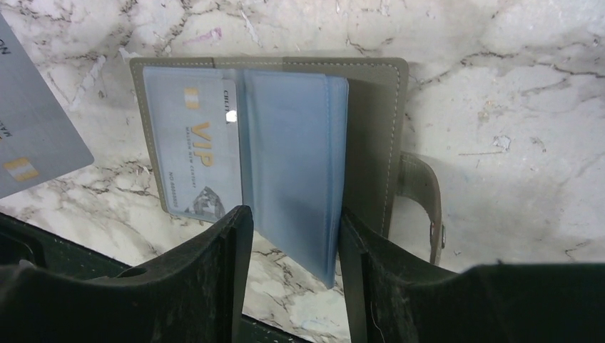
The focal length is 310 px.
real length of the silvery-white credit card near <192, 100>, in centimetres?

9.0 cm

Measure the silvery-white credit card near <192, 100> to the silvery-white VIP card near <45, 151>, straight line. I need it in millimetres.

70 mm

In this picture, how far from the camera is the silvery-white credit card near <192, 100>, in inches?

6.6 in

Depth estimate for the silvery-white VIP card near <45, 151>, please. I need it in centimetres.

13.6 cm

